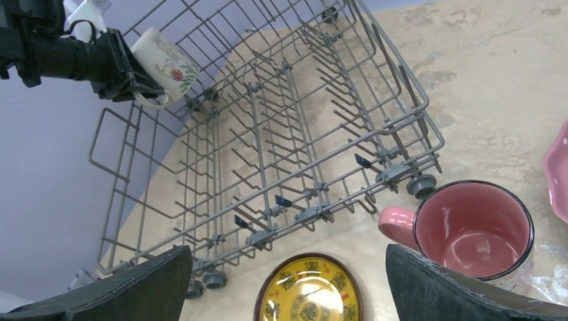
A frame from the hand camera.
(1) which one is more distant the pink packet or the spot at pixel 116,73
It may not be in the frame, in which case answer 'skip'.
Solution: skip
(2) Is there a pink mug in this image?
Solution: Yes.
